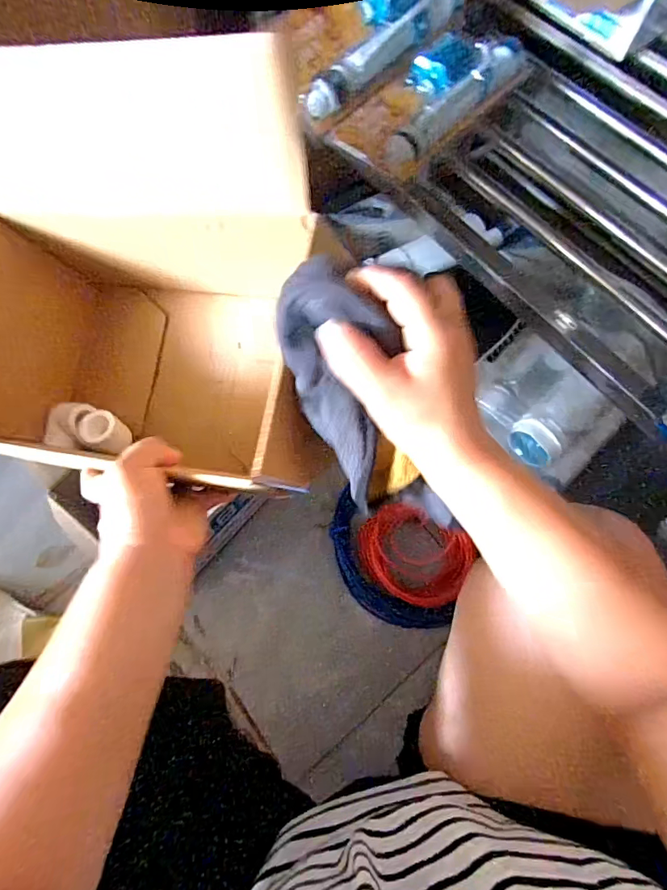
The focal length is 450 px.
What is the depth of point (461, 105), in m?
0.521
